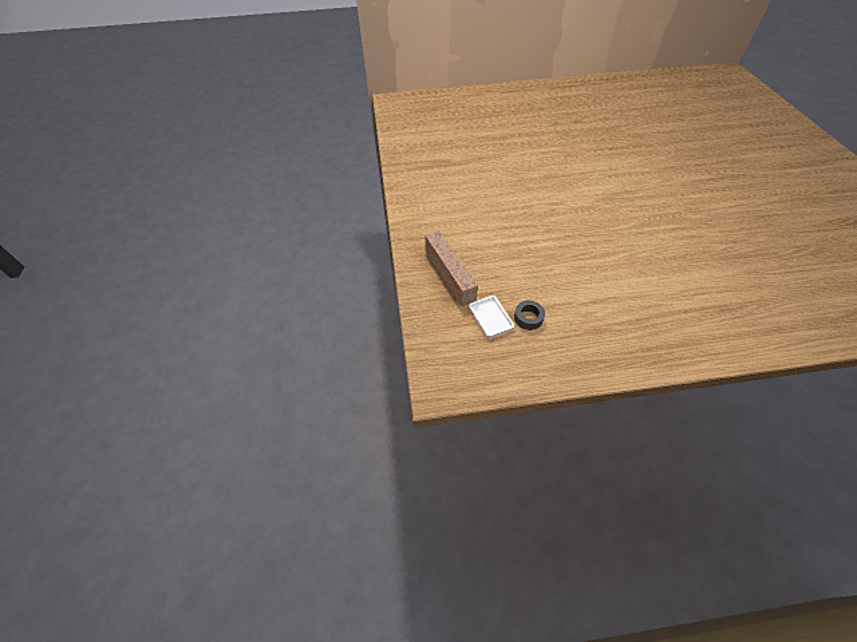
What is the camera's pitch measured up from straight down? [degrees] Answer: 36
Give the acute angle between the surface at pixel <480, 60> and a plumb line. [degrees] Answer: 0
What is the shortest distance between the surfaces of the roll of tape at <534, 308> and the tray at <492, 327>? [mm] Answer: 10
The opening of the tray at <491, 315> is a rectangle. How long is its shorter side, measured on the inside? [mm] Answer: 48
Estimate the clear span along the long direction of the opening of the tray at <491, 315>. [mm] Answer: 72
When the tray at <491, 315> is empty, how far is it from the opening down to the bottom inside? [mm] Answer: 8
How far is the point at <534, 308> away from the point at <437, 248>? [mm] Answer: 215
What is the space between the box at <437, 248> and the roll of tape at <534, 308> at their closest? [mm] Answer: 73
